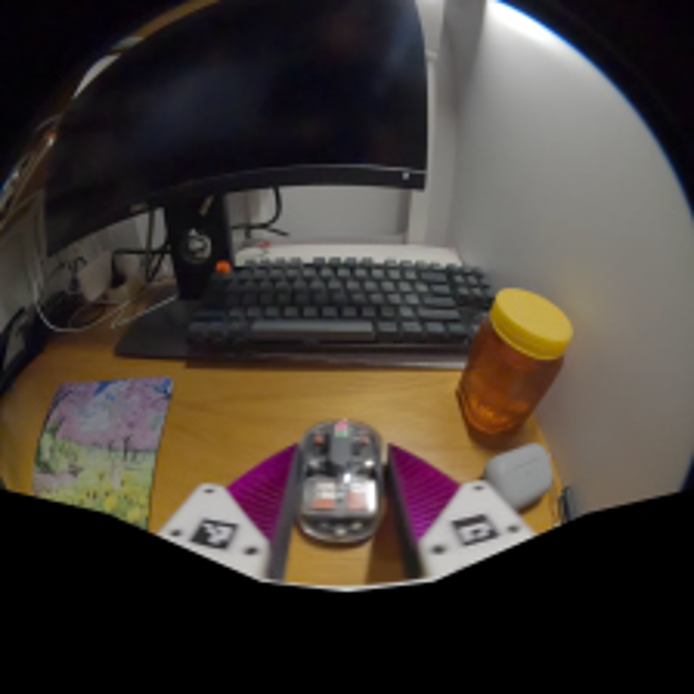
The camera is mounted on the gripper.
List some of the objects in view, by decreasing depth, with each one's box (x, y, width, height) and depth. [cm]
- black keyboard: [189, 257, 304, 99], 27.7 cm
- amber jar with yellow lid: [459, 288, 114, 152], 16.5 cm
- gray earbud case: [483, 443, 68, 68], 15.5 cm

